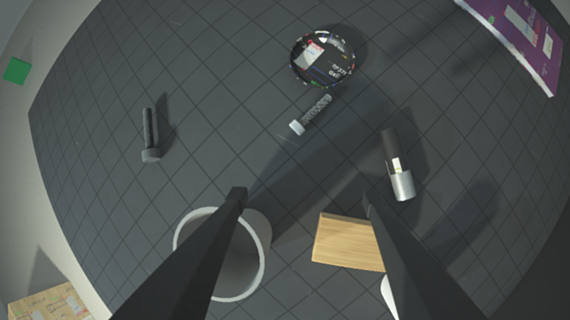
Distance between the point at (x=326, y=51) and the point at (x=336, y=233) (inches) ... 7.4
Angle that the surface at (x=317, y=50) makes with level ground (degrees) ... 0
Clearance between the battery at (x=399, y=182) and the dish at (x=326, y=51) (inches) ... 2.5
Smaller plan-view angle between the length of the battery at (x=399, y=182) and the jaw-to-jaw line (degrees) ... 73
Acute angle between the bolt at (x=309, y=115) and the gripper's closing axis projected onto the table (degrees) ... 46
